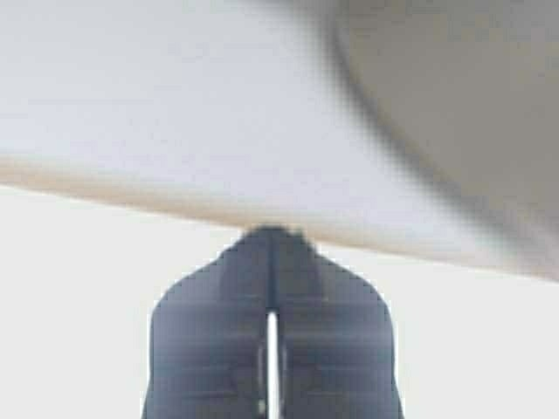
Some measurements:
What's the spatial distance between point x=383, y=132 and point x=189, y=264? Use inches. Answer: 8.7 inches
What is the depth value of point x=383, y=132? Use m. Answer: 0.551 meters
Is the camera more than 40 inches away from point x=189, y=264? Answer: no
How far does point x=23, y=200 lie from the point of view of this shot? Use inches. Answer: 20.6 inches
